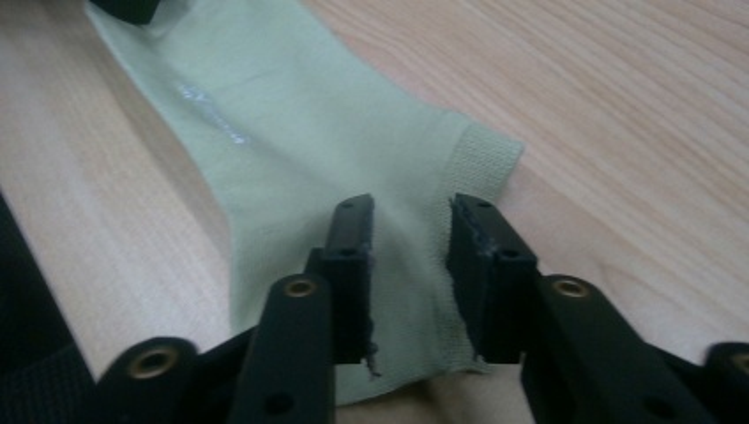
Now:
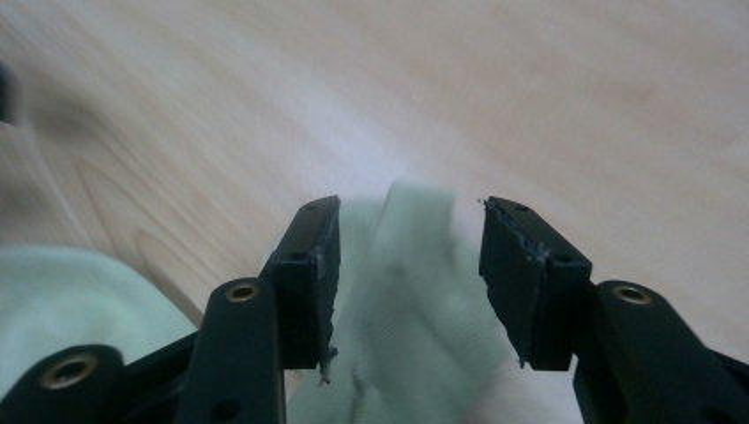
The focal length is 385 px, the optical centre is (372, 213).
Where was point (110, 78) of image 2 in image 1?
out of view
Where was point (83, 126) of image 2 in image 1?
out of view
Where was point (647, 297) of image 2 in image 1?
on the gripper
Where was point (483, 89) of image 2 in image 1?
out of view
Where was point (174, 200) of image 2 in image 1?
out of view
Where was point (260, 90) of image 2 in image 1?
out of view
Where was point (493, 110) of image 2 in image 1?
out of view
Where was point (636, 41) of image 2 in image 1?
out of view
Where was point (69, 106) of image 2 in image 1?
out of view
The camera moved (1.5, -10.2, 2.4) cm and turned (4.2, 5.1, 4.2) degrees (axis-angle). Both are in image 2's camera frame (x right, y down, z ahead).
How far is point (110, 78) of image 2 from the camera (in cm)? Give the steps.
Same point in image 1: out of view, so can't triangulate
Depth by eye ~ 18.8 cm
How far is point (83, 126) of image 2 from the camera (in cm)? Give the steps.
Same point in image 1: out of view, so can't triangulate
Depth by eye ~ 17.4 cm
